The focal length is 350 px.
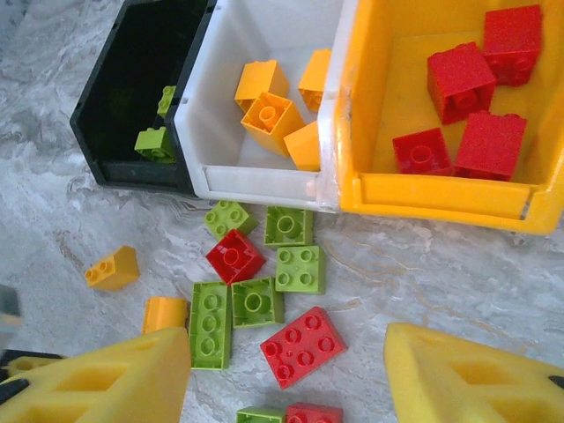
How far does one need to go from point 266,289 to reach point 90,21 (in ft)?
1.689

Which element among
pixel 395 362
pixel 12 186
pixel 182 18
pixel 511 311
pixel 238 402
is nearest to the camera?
pixel 395 362

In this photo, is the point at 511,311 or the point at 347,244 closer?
the point at 511,311

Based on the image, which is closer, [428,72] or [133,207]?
[428,72]

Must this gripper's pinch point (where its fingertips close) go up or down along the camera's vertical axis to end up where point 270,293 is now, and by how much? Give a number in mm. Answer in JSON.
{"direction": "down", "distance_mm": 23}

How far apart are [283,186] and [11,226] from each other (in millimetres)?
372

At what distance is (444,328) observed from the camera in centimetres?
21.2

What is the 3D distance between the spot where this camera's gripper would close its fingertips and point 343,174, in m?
0.140

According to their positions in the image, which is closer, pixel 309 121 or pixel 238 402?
pixel 238 402

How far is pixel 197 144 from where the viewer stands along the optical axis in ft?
0.859

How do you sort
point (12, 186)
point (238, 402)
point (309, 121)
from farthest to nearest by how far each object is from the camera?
point (12, 186) > point (309, 121) > point (238, 402)

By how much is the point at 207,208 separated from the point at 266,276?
9.0 centimetres

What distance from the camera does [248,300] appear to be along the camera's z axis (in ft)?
0.802

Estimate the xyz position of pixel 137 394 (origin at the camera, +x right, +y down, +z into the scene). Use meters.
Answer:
(-0.027, 0.034, 0.064)

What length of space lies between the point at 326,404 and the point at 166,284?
165mm

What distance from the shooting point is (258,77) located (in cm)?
29.5

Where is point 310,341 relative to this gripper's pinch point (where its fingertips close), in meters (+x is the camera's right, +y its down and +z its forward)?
(0.017, 0.048, 0.128)

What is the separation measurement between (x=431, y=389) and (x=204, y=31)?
0.948 feet

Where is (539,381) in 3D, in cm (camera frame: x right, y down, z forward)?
(4.6, 3.0, 6.1)

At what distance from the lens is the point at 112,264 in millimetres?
294

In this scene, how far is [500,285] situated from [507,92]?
0.138m

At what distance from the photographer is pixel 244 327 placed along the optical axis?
0.856 ft

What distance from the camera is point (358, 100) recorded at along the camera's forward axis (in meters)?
0.208

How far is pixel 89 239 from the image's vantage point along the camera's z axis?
1.170 feet

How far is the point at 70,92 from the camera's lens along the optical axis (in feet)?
1.530

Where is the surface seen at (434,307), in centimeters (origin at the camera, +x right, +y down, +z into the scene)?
(9.7, 6.1, 21.8)

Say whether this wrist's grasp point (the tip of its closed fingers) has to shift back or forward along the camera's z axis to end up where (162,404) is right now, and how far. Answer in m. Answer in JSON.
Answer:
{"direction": "back", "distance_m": 0.018}
